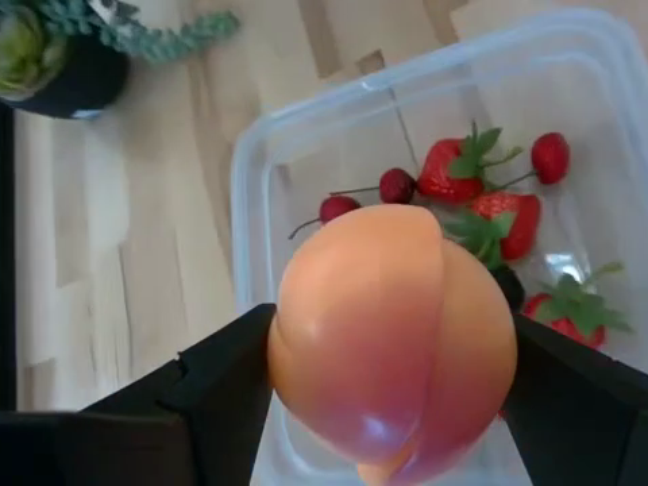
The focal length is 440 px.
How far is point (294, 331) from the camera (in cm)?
8.4
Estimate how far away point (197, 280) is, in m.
0.307
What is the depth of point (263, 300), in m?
0.284
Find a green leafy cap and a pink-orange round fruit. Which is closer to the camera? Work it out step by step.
Green leafy cap: at (469, 164), depth ≈ 21.2 cm
Pink-orange round fruit: at (392, 353), depth ≈ 7.8 cm
Compare the depths: 7.8 < 21.2
Closer: pink-orange round fruit
